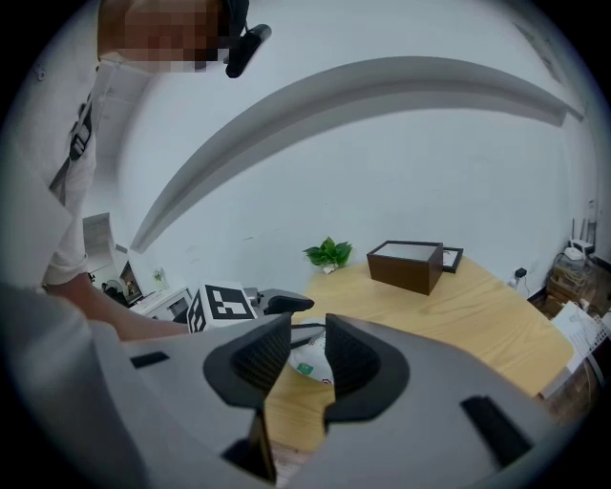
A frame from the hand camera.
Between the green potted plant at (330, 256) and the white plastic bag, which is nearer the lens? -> white plastic bag
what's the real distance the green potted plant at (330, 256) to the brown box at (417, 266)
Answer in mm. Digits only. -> 350
